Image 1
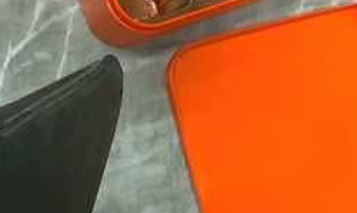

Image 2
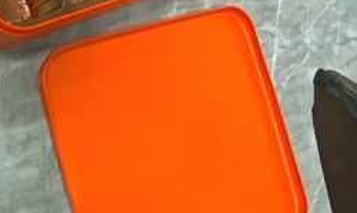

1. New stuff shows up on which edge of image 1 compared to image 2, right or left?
left
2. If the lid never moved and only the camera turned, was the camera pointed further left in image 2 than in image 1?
no
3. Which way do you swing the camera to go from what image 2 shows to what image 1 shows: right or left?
left
